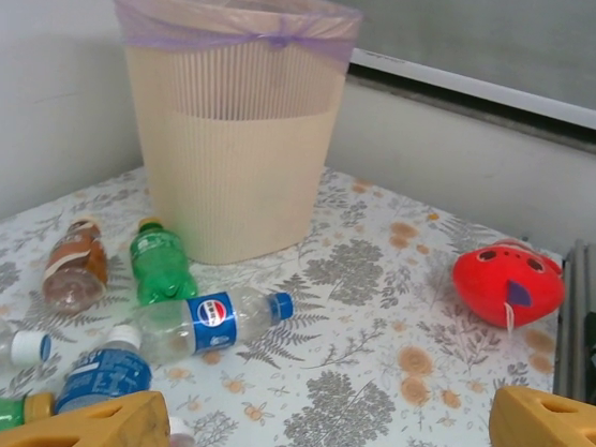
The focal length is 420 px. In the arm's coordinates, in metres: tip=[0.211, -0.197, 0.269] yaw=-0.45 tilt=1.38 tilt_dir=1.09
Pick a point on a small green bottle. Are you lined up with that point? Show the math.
Small green bottle: at (1, 413)
Going straight down, the gripper lands: below the picture
Offset right in the picture ≈ -0.208 m
Offset up in the picture ≈ 0.122 m
Picture right, in the arm's axes = (cos(yaw), sin(yaw)) = (cos(-0.45), sin(-0.45)) = (0.900, -0.435)
Picture up, in the arm's axes = (-sin(yaw), cos(yaw)) = (0.435, 0.900)
Move = offset right * picture right + offset up * picture up = -0.208 * (0.900, -0.435) + 0.122 * (0.435, 0.900) = (-0.134, 0.200) m
New position = tip + move = (0.211, -0.197) + (-0.134, 0.200) = (0.077, 0.003) m
Distance to move = sqrt((-0.134)^2 + 0.200^2) = 0.241 m
Lined up (within 0.02 m)? 0.241 >= 0.02, so no
